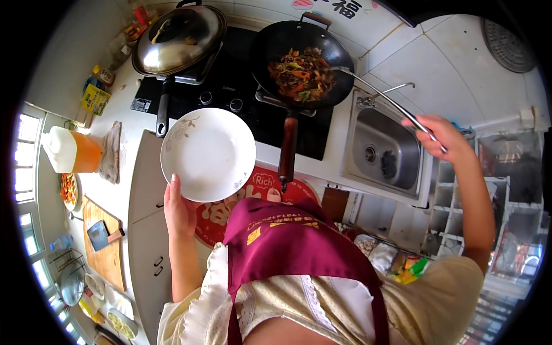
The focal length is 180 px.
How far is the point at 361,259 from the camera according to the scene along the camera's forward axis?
23.6cm

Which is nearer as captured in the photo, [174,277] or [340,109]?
[174,277]

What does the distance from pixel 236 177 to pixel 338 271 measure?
0.26 meters

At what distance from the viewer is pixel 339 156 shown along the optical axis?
615mm

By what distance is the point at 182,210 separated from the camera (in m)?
0.28

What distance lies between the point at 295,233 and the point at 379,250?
89.4cm

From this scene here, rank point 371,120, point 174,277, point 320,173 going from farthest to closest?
point 371,120
point 320,173
point 174,277

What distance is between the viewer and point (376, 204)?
1.47m

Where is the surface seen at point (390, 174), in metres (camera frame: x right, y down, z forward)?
(0.564, 0.018, 0.844)

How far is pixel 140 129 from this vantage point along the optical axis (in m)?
0.45

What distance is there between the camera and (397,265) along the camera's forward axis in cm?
67.8

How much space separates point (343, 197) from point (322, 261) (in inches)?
52.45

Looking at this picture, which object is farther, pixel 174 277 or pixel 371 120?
pixel 371 120

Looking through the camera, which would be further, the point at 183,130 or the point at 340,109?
the point at 340,109

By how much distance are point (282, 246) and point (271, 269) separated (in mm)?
39

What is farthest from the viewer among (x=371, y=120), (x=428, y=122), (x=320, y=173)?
(x=371, y=120)

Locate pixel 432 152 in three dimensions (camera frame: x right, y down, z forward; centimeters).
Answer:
(27.1, -3.4, 24.4)

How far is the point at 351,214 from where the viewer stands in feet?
4.83

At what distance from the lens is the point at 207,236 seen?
4.014 feet

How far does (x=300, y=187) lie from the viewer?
1404mm

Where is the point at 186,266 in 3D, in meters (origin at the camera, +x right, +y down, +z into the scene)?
(-0.201, 0.192, 0.276)

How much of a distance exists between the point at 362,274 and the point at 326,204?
49.32 inches

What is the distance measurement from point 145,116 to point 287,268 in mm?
635
